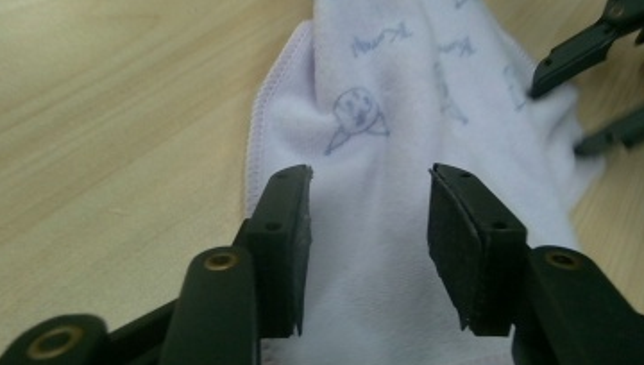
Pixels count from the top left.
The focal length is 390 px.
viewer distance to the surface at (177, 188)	0.13 meters.
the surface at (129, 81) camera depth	0.14 meters.
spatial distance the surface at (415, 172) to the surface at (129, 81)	0.11 meters.
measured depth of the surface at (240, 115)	0.15 meters.
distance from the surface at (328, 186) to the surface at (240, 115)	0.05 meters.
